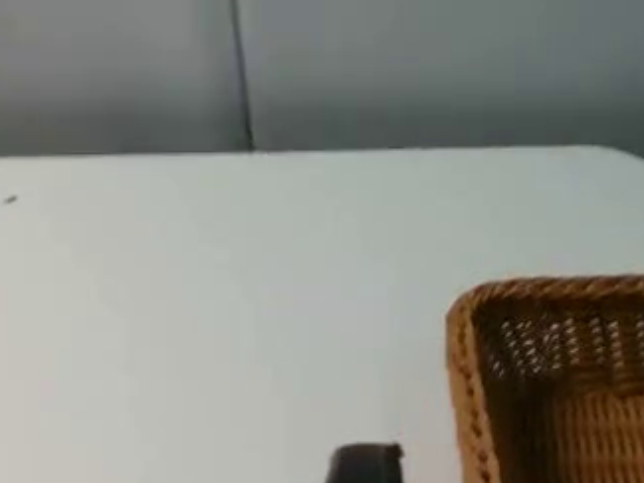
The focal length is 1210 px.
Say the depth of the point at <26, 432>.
65.2 cm
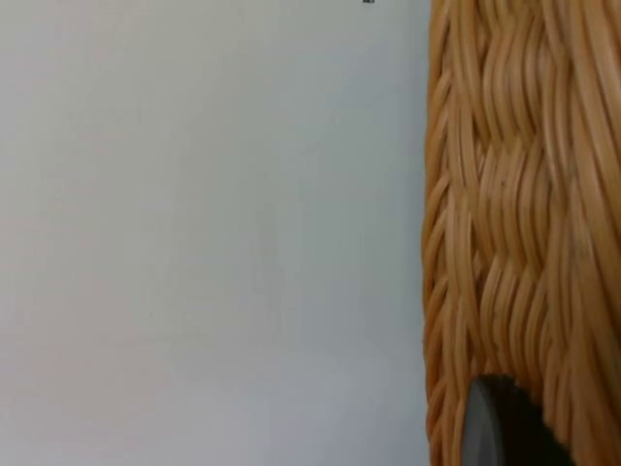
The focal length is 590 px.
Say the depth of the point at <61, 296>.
21.6 cm
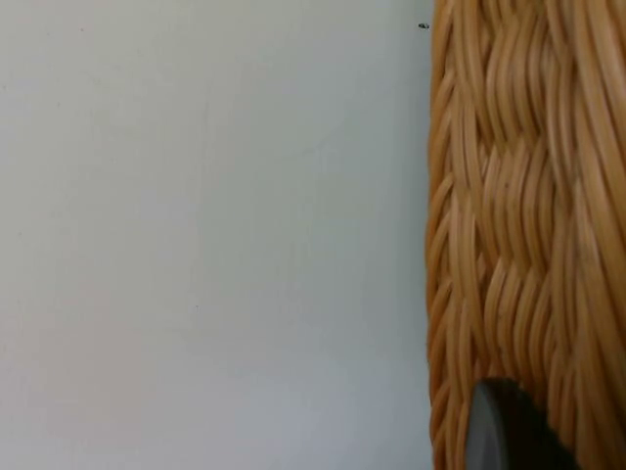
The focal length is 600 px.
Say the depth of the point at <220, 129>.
24.7 cm
